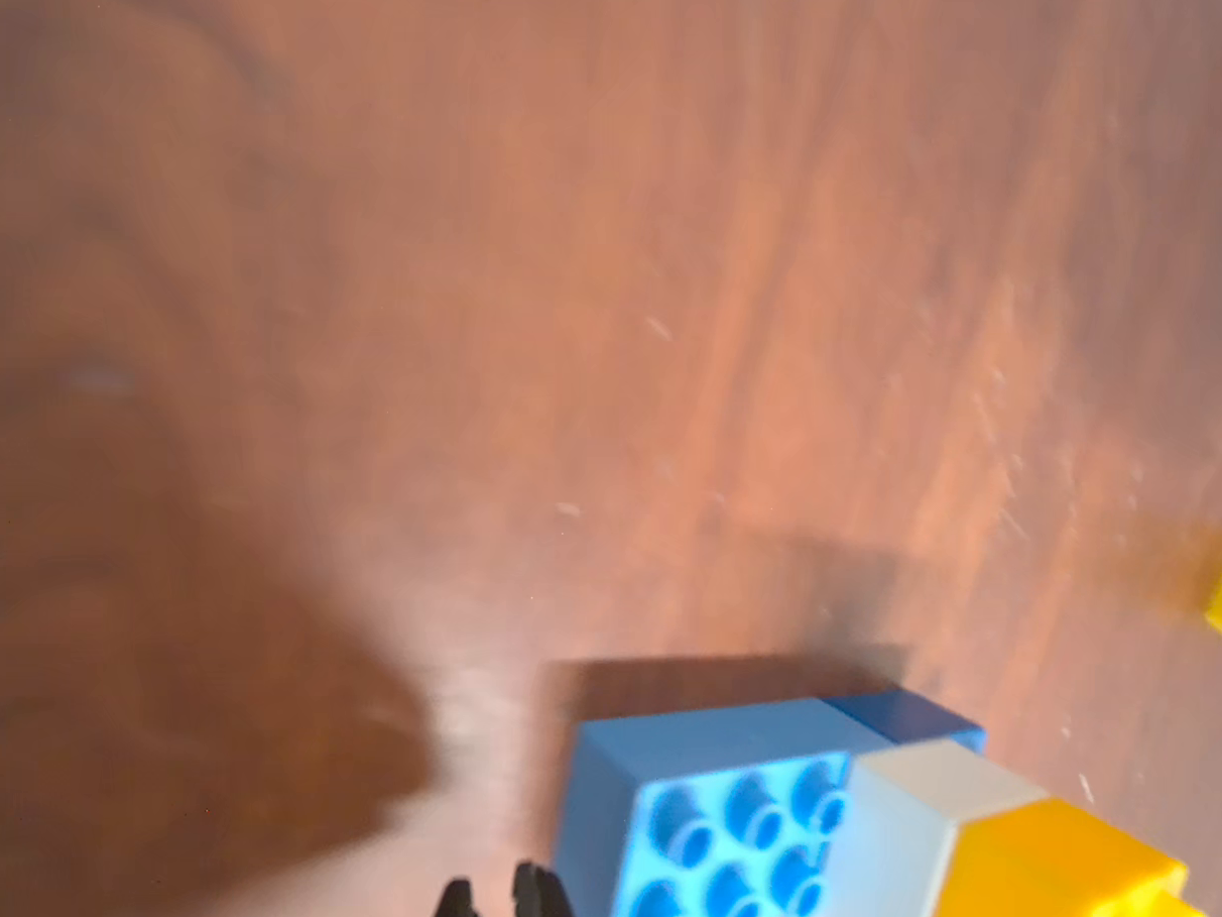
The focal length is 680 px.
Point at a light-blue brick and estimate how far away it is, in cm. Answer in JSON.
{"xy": [700, 799], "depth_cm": 10.6}
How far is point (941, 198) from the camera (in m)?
0.125
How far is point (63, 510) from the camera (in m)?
0.074
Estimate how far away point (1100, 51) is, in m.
0.136
